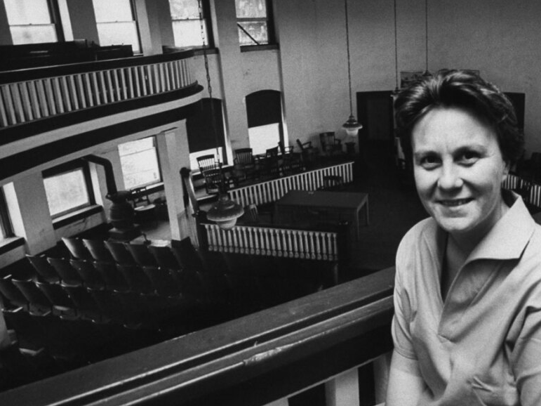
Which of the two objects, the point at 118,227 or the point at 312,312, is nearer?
the point at 312,312

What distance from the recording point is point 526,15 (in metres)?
14.1

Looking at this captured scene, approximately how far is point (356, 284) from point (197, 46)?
48.5ft

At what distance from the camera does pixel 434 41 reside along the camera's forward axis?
641 inches

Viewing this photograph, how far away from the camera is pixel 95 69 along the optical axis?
903 cm

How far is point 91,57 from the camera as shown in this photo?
33.5ft

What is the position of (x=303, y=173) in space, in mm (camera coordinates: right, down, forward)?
(906, -819, 14164)

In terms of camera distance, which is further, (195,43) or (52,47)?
(195,43)

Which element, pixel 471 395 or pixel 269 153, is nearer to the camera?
pixel 471 395

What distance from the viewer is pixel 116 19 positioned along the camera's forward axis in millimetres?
13407

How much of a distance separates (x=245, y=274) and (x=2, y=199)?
6.02 meters

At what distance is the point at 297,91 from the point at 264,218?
5.72 metres

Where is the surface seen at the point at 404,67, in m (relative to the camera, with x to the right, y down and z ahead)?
(4.40, -4.44, 16.88)

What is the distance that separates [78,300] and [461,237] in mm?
7594

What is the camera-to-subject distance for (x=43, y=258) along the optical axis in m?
9.28

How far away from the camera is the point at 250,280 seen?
24.7ft

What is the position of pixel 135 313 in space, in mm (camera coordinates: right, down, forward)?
(-1907, 1565, 7348)

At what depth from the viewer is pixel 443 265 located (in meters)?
1.31

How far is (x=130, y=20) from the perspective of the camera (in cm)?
1367

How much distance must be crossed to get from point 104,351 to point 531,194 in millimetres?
9895

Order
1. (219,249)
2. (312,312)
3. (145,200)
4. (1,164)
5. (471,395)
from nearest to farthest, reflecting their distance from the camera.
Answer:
(471,395) → (312,312) → (1,164) → (219,249) → (145,200)

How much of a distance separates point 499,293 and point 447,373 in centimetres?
23

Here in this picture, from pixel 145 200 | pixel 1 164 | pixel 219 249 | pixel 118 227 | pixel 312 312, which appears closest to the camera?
pixel 312 312
